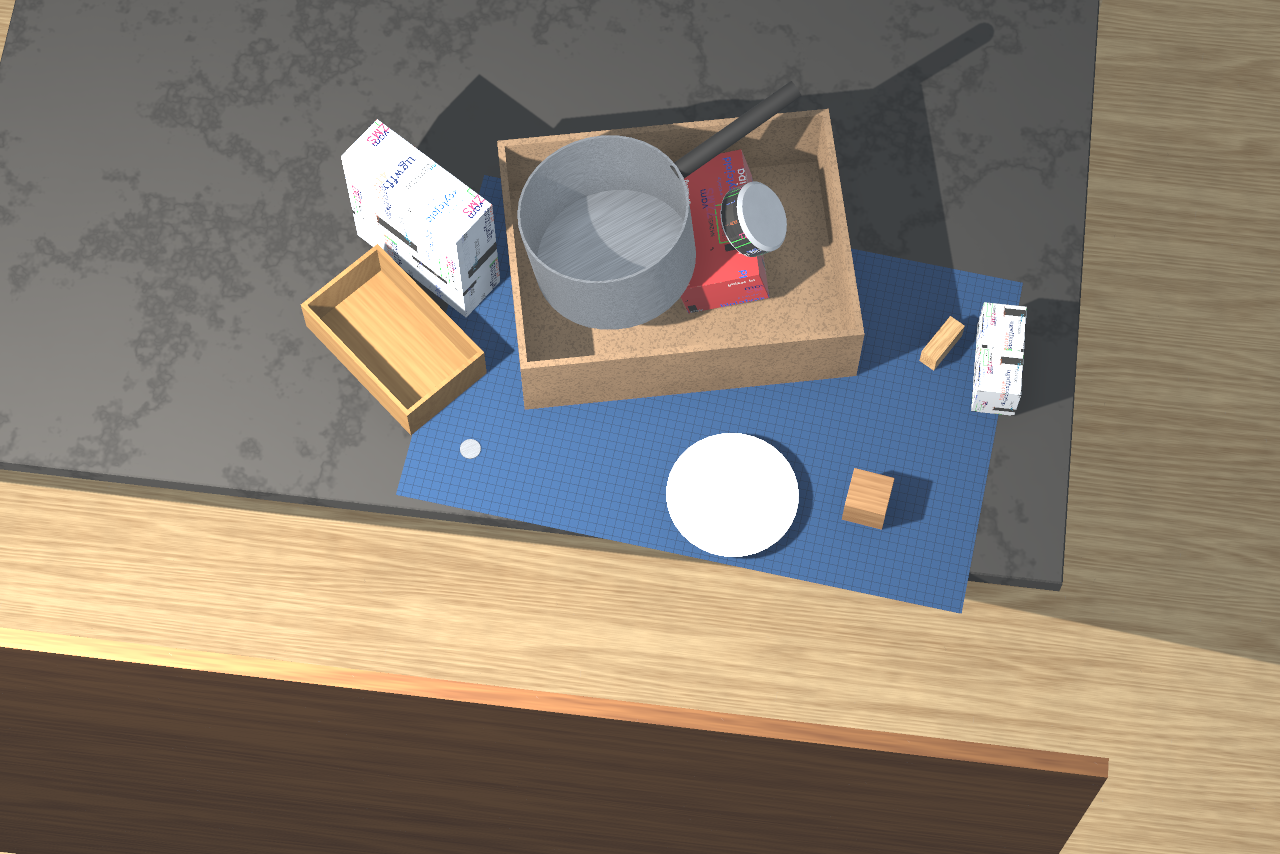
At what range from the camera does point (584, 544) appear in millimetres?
3769

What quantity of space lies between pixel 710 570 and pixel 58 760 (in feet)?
3.44

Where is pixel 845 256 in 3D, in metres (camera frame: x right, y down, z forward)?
(0.241, -0.200, 3.097)

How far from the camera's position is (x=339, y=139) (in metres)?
3.29

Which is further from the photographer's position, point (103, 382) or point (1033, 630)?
point (1033, 630)

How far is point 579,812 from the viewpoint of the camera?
9.852 feet

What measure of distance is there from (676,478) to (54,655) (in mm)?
786

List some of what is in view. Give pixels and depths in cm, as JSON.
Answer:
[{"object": "coin", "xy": [470, 449], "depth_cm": 312.9}]

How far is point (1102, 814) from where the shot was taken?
362.0 centimetres

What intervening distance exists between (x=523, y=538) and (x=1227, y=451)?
3.371 feet

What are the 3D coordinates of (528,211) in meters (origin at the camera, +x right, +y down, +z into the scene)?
(-0.131, -0.253, 3.098)

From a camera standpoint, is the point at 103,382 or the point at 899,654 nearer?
the point at 103,382

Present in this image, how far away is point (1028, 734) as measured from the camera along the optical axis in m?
3.66

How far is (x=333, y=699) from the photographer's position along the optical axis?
2.69 metres

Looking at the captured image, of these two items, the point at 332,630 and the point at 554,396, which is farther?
the point at 332,630

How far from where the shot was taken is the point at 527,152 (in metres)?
3.17

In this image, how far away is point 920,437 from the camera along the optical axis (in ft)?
10.30

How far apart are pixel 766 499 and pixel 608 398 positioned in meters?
0.23
